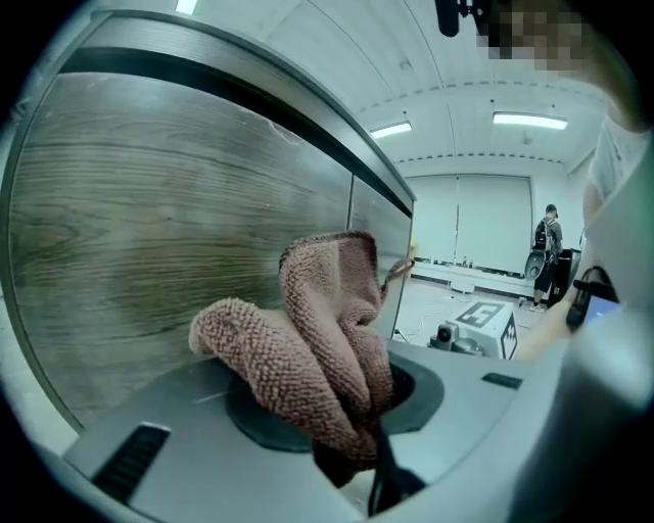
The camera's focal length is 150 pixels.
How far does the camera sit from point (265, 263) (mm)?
Close to 147 millimeters.
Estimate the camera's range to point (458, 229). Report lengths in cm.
It's roughly 283 centimeters from the lens.
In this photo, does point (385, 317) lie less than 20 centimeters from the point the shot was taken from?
no
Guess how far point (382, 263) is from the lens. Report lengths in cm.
I'd say 36 centimeters.
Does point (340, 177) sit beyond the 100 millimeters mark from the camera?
yes
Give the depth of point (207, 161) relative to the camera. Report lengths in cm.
Point (207, 161) sits about 9 centimeters away.
